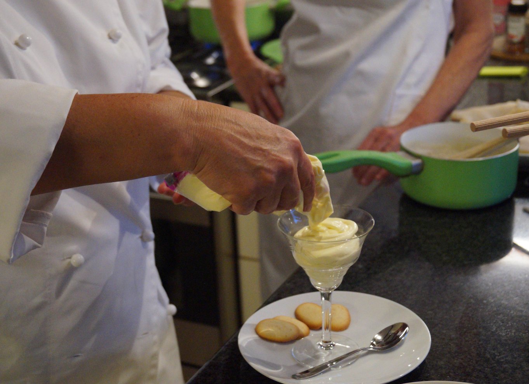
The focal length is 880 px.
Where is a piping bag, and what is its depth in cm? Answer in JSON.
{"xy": [221, 204], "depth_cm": 91.8}
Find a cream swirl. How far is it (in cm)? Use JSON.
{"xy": [327, 244], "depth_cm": 93.6}
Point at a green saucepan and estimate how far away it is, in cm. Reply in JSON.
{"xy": [438, 166], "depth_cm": 122.3}
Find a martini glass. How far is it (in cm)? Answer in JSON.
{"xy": [325, 277], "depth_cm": 95.2}
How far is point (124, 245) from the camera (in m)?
1.096
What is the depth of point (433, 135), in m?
1.343
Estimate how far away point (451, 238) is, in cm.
119.0
